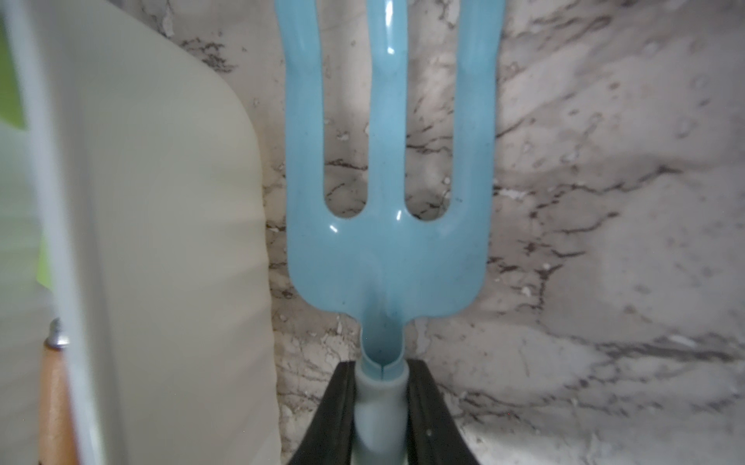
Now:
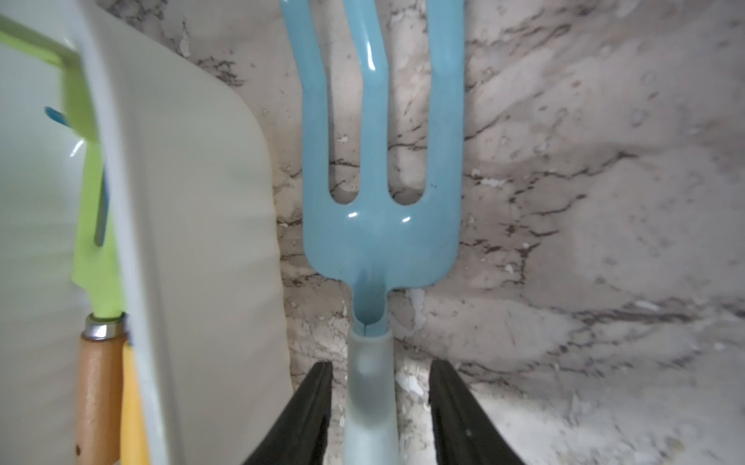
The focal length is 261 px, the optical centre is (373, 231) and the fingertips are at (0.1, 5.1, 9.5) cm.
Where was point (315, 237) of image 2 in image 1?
[306, 256]
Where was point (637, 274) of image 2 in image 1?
[673, 305]
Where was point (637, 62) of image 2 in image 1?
[687, 63]
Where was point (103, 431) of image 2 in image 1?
[66, 448]
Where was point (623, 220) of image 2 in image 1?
[660, 243]
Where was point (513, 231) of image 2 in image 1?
[532, 249]
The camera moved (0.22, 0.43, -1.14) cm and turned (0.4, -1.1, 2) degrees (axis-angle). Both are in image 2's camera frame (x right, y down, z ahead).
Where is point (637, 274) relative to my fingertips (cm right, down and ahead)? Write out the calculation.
In image 1: (673, 305)
Lens distortion: small
Corrected for the turn = (673, 305) rotated by (-0.4, 1.1, -2) degrees = (688, 298)
Disparity in x = 688 - 637 = 51 px
Pixels from centre = 688 - 373 = 315 px
Depth = (focal length * move right - pixels from centre * move ahead) / disparity = (261 * 0.22 - 315 * (-1.14)) / 51 = (57.42 - (-359.1)) / 51 = 416.52 / 51 = 8.2 cm
Right of the camera = (x - centre x) * depth / focal length = (637 - 373) * 8.2 / 261 = 8.3 cm
Down from the camera = (y - centre y) * depth / focal length = (274 - 231) * 8.2 / 261 = 1.4 cm
From the fingertips = (right, down, depth) - fingertips = (8.3, 1.4, 8.2) - (0.1, 5.1, 9.5) = (8.2, -3.7, -1.3) cm
Is that point where the fingertips would close? no
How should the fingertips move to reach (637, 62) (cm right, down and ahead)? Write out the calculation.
In image 1: (687, 63)
Lens distortion: small
Corrected for the turn = (687, 63) rotated by (-0.4, 1.1, -2) degrees = (692, 51)
Disparity in x = 692 - 637 = 55 px
Pixels from centre = 692 - 373 = 319 px
Depth = (focal length * move right - pixels from centre * move ahead) / disparity = (261 * 0.22 - 319 * (-1.14)) / 55 = (57.42 - (-363.66)) / 55 = 421.08 / 55 = 7.7 cm
Right of the camera ~ 7.9 cm
Down from the camera ~ -4.6 cm
From the fingertips = (right, down, depth) - fingertips = (7.9, -4.6, 7.7) - (0.1, 5.1, 9.5) = (7.8, -9.7, -1.8) cm
Is that point where the fingertips would close? no
